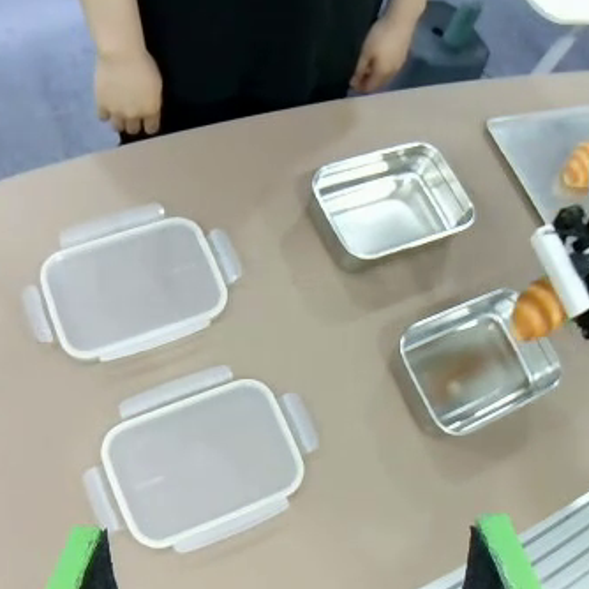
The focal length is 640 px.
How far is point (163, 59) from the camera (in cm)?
74.7
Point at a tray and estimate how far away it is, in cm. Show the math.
Pixel: (390, 201)
Edges: (372, 154), (406, 248)
Size in pixels = sqrt((406 - 372)^2 + (248 - 154)^2) = 100 px
Actual size: about 12.2 cm
Distance from the camera = focal length * actual size / size in pixels = 640 * 12.2 / 100 = 78.1 cm
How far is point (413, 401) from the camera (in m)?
0.700
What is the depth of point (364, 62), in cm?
84.9
